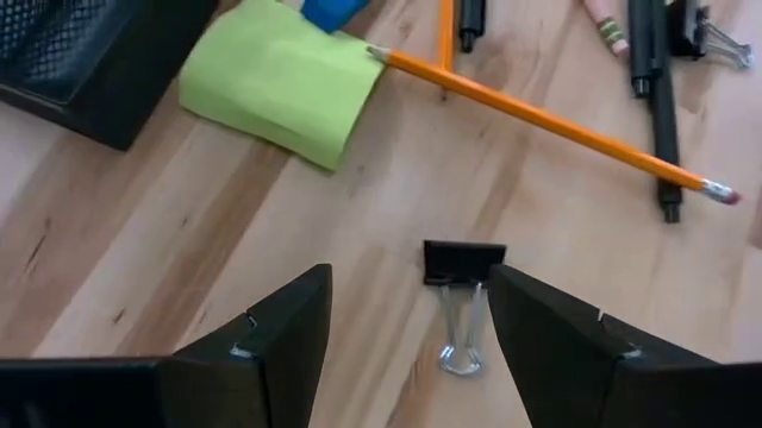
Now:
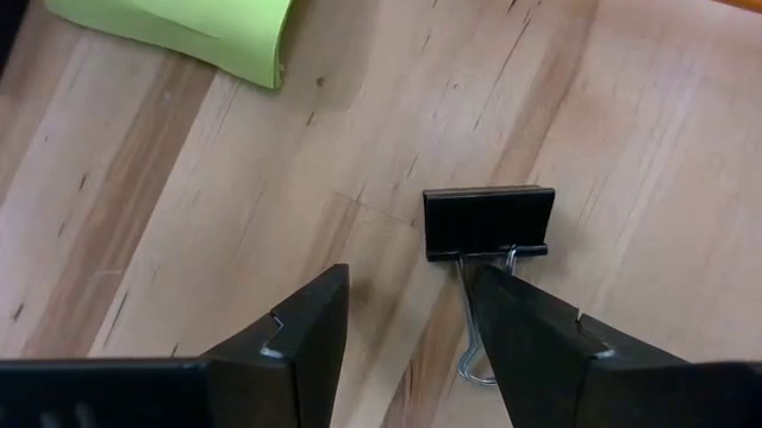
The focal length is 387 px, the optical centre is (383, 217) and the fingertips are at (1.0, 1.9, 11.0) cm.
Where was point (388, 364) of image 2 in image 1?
[398, 363]
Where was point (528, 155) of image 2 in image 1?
[491, 225]
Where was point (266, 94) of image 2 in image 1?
[324, 173]
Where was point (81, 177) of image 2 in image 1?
[183, 219]
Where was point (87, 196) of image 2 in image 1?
[187, 232]
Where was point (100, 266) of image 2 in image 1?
[190, 285]
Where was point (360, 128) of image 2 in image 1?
[386, 201]
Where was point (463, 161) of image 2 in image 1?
[451, 227]
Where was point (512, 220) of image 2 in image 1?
[483, 263]
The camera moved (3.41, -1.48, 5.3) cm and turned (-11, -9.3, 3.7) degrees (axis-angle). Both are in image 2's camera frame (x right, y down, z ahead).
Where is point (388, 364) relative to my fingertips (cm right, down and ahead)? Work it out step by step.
Same point in image 1: (398, 363)
Lens distortion: small
Corrected for the turn = (398, 363) rotated by (11, 9.3, -3.7) degrees = (466, 282)
Parallax in y = 282 - 364 = -82 px
Pixels from centre = 282 - 217 = 65 px
Depth = (focal length · move down - pixels from centre · move ahead) / parallax = (387 · (-1.48) - 65 · 5.3) / (-82) = (-572.76 - 344.5) / (-82) = -917.26 / (-82) = 11.2 cm
Right of the camera = (x - centre x) · depth / focal length = (388 - 383) · 11.2 / 387 = 0.1 cm
Down from the camera = (y - centre y) · depth / focal length = (364 - 217) · 11.2 / 387 = 4.3 cm
From the fingertips = (right, down, depth) - fingertips = (0.1, 4.3, 11.2) - (1.0, 1.9, 11.0) = (-0.9, 2.4, 0.2) cm
Is that point where the fingertips would close? no
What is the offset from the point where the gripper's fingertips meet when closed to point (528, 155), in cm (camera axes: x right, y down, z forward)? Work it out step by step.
Same point in image 1: (491, 225)
Lens distortion: small
Corrected for the turn = (491, 225) rotated by (11, 9.3, -3.7) degrees = (563, 138)
Parallax in x = 563 - 528 = 35 px
Pixels from centre = 563 - 383 = 180 px
Depth = (focal length · move right - pixels from centre · move ahead) / parallax = (387 · 3.41 - 180 · 5.3) / 35 = (1319.67 - 954) / 35 = 365.67 / 35 = 10.4 cm
Right of the camera = (x - centre x) · depth / focal length = (528 - 383) · 10.4 / 387 = 3.9 cm
Down from the camera = (y - centre y) · depth / focal length = (155 - 217) · 10.4 / 387 = -1.7 cm
From the fingertips = (right, down, depth) - fingertips = (3.9, -1.7, 10.4) - (1.0, 1.9, 11.0) = (2.9, -3.6, -0.6) cm
Is that point where the fingertips would close? no
